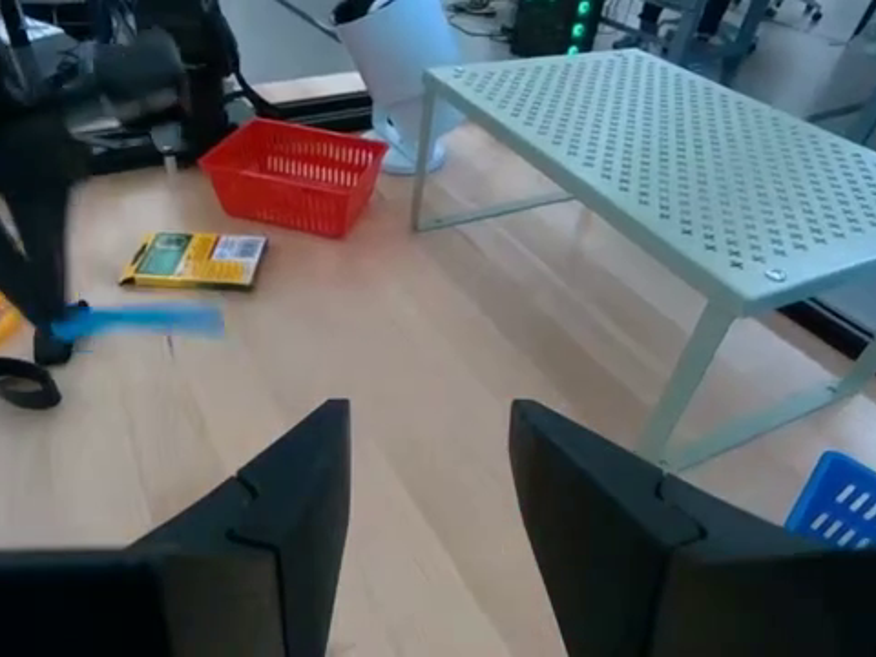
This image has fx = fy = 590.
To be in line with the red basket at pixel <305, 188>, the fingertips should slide 8.0 cm left.
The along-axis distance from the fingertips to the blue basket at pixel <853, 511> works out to 17.5 cm.
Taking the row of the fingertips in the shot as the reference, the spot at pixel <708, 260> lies above it.
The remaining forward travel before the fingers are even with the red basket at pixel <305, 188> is 43.8 cm.
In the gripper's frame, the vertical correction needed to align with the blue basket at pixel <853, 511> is 15.7 cm down.
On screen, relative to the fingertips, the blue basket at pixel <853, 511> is lower.
